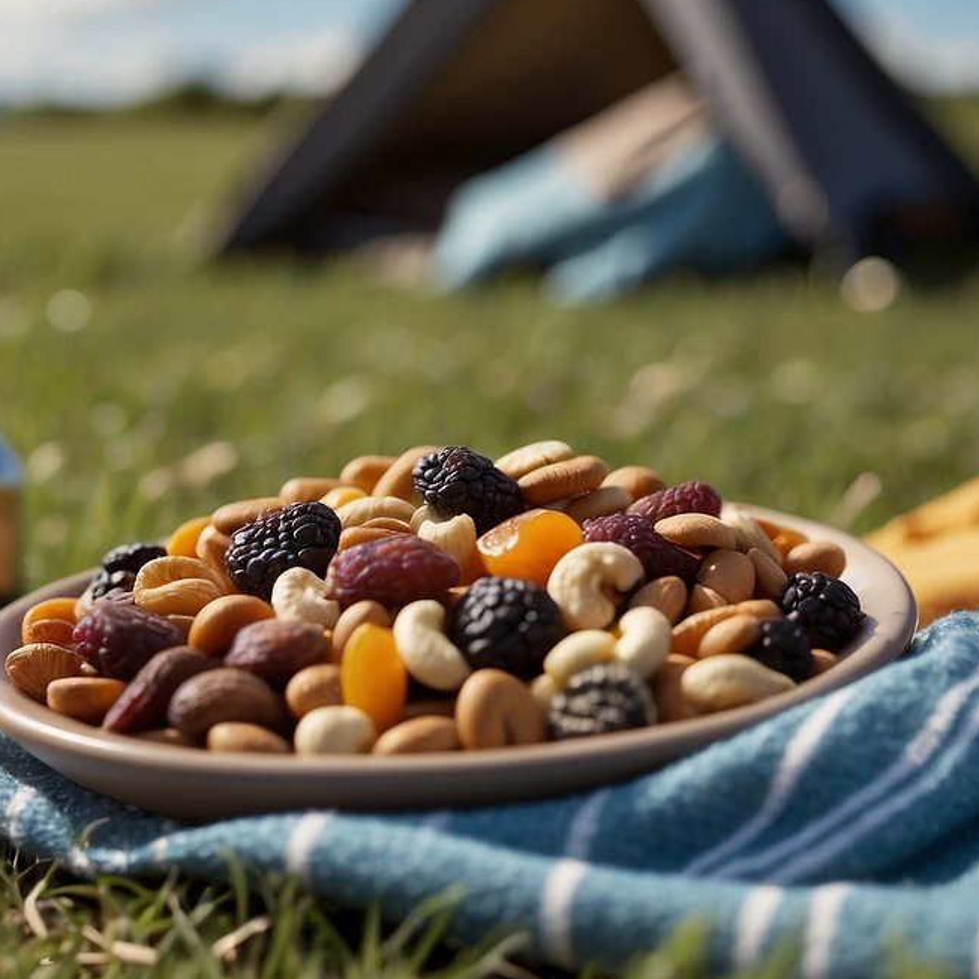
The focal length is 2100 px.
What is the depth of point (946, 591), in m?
0.570
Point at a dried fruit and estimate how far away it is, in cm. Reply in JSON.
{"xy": [393, 573], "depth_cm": 47.4}
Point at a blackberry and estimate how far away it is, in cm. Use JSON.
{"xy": [282, 546], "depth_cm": 49.9}
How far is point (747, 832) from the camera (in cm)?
43.0
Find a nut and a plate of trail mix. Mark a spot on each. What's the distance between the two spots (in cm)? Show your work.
Nut: at (225, 703), depth: about 44.6 cm
Plate of trail mix: at (429, 637), depth: about 45.3 cm
Gap in the image plane: about 4.6 cm
Depth gap = 45.3 - 44.6 = 0.7 cm
Distance = sqrt(gap in the image plane^2 + depth gap^2) = sqrt(4.6^2 + 0.7^2) = 4.7 cm
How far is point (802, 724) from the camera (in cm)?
43.3
